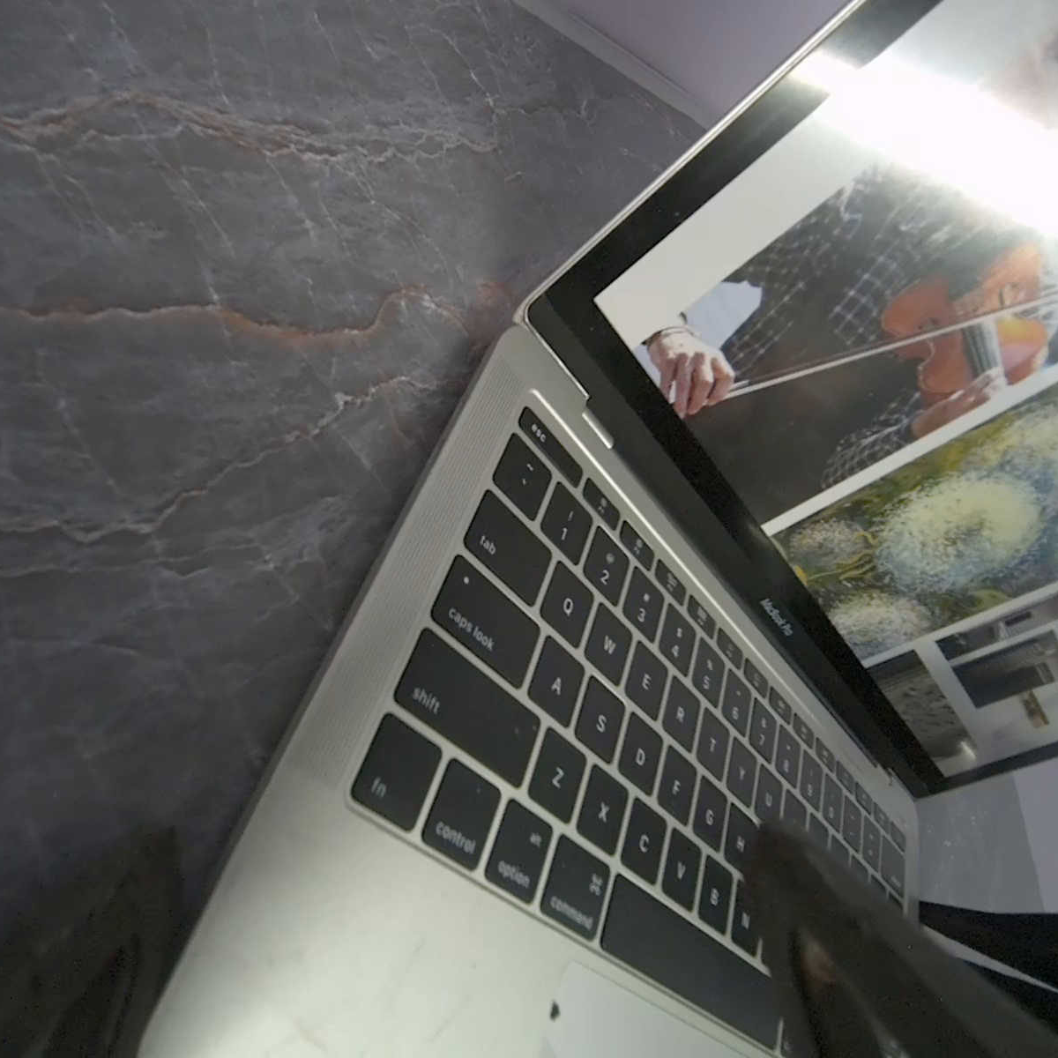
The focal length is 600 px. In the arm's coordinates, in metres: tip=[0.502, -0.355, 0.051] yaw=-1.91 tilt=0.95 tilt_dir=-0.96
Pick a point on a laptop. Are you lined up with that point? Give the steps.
Laptop: at (374, 961)
Going straight down, the gripper lands at: (367, 831)
Error right in the picture: about 0.002 m
Error up in the picture: about -0.021 m
Picture right, in the arm's axes = (cos(yaw), sin(yaw)) = (cos(-1.91), sin(-1.91)) = (-0.333, -0.943)
Picture up, in the arm's axes = (-sin(yaw), cos(yaw)) = (0.943, -0.333)
Move = error right * picture right + error up * picture up = 0.002 * (-0.333, -0.943) + (-0.021) * (0.943, -0.333) = (-0.020, 0.005) m
Target = tip + move = (0.502, -0.355) + (-0.020, 0.005) = (0.482, -0.350) m
Length of the move = sqrt((-0.020)^2 + 0.005^2) = 0.021 m
Lined up (within 0.02 m)? 0.021 >= 0.02, so no
